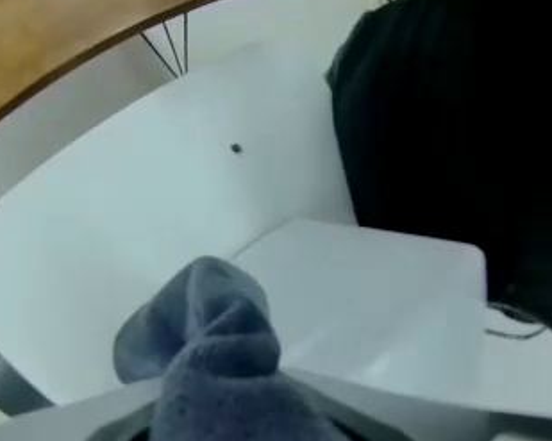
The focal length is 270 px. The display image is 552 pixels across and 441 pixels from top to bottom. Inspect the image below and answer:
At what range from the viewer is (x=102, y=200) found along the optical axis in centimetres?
26.4

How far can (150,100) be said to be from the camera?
287 millimetres

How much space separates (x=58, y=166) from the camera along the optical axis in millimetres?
237

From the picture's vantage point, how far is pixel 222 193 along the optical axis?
13.18 inches

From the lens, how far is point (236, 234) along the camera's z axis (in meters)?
0.344

